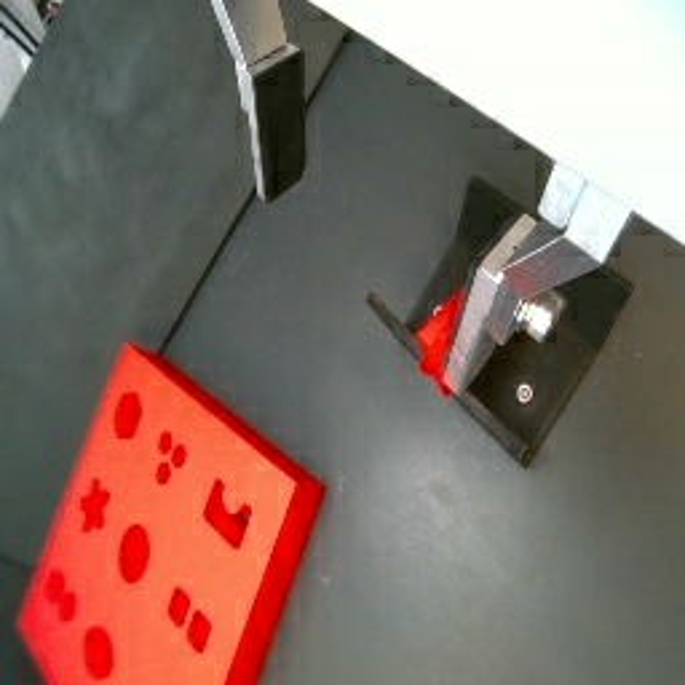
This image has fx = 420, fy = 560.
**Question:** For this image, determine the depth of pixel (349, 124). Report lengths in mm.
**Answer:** Roughly 414 millimeters from the viewpoint.

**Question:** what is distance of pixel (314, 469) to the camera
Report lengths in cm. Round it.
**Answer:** 36 centimeters, roughly.

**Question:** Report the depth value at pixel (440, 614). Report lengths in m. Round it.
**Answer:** The depth is 0.29 meters.

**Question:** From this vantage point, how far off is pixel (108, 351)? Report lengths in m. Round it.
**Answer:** Around 0.45 meters.

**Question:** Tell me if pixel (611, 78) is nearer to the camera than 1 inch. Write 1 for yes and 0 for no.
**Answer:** 0

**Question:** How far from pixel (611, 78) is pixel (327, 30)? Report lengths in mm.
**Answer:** About 422 millimeters, straight-line.

